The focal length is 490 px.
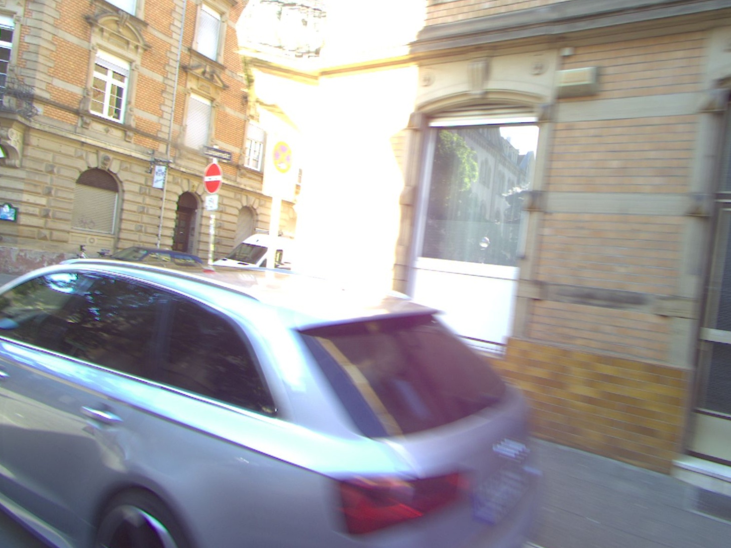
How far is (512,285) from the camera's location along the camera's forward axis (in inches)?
209

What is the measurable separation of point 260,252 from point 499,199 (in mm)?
15799

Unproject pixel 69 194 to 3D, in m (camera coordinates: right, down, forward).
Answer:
(-9.74, -2.52, 17.14)

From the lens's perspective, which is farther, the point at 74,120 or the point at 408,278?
the point at 74,120

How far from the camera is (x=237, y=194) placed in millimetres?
22783

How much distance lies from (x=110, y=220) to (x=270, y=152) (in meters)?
14.7

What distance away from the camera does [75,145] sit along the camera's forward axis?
17.2 m

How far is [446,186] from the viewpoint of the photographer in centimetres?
625

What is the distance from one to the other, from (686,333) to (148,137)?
19234 millimetres

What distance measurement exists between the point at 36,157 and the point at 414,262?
15.3 m

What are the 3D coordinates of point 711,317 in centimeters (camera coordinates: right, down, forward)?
(307, 37, 413)

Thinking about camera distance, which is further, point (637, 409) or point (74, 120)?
point (74, 120)

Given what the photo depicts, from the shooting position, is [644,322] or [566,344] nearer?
[644,322]

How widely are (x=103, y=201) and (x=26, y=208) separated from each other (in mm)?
2574

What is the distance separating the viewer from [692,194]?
415 cm

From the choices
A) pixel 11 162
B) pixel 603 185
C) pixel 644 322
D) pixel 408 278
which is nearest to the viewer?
pixel 644 322

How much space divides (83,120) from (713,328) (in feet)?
61.6

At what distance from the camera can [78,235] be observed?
17665mm

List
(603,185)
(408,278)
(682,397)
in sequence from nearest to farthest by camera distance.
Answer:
(682,397) < (603,185) < (408,278)

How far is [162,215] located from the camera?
64.9ft

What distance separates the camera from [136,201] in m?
18.9

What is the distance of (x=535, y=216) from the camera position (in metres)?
4.92

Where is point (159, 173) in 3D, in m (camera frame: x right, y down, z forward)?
(-7.45, -3.51, 18.66)
